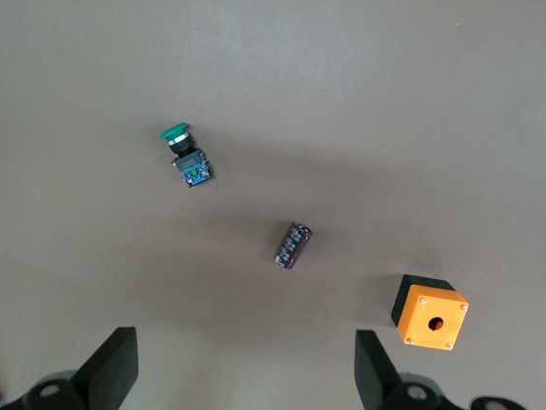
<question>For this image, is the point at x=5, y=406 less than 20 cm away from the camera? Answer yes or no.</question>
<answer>yes</answer>
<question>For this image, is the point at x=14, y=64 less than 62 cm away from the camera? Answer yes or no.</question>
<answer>yes</answer>
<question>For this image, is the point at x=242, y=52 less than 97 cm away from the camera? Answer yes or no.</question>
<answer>yes</answer>
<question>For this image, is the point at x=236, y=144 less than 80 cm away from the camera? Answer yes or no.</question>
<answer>yes</answer>
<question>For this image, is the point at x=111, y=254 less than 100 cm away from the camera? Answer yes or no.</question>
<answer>yes</answer>
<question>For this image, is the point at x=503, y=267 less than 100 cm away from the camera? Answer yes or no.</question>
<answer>yes</answer>
